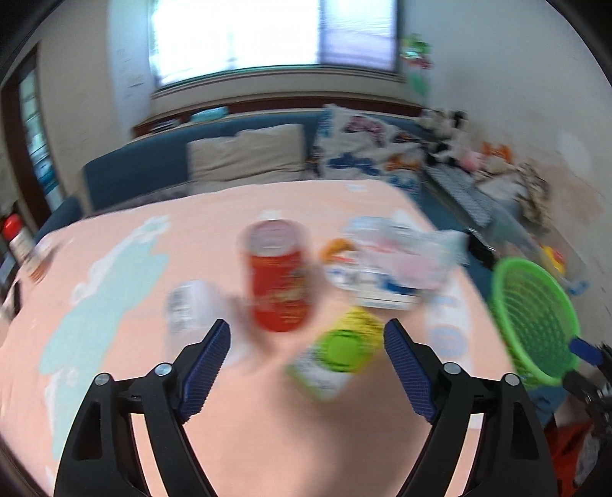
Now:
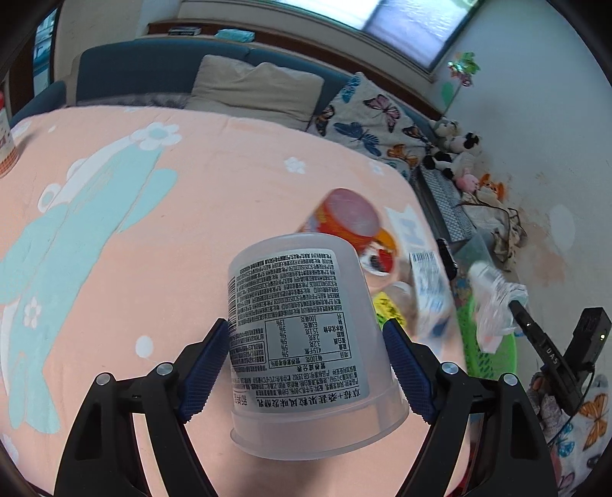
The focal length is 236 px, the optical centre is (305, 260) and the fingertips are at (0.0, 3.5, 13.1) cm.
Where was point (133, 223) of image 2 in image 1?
[140, 301]
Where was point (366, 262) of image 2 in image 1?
[340, 281]
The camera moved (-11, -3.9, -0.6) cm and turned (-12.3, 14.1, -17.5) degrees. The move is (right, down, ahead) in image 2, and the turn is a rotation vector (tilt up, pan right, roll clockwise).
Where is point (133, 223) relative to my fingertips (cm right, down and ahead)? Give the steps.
In image 1: (140, 301)
Lens distortion: too large to triangulate
Depth ~ 22.8 cm
Right of the camera ~ -20.8 cm
Down from the camera ~ -4.4 cm
Offset = (right, down, depth) - fingertips = (-20.8, -4.4, 22.8) - (0.0, 3.5, 13.1) = (-20.8, -7.9, 9.7) cm
Would the fingertips close on that exact spot? no
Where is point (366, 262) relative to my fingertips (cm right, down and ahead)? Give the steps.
In image 1: (340, 281)
Lens distortion: small
With the camera's turn undone = (340, 281) rotated by (12.3, -14.1, 17.5) degrees = (282, 231)
Parallax in x = 282 - 366 = -84 px
Pixels from centre = 282 - 305 = -23 px
Depth = (focal length * move right - pixels from centre * move ahead) / parallax = (236 * (-11) - (-23) * (-0.6)) / (-84) = (-2596 - 13.8) / (-84) = -2609.8 / (-84) = 31.1 cm
Right of the camera ~ 8.2 cm
Down from the camera ~ 0.3 cm
Offset = (right, down, depth) - fingertips = (8.2, 0.3, 31.1) - (0.0, 3.5, 13.1) = (8.2, -3.2, 18.0) cm
Would the fingertips close on that exact spot? no
